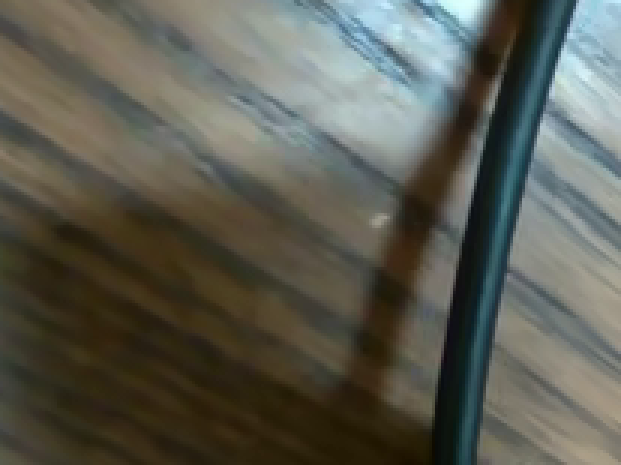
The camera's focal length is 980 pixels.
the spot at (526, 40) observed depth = 8 centimetres.
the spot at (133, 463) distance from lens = 10 centimetres.
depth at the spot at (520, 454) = 10 centimetres.
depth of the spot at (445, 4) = 8 centimetres.
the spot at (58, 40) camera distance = 8 centimetres.
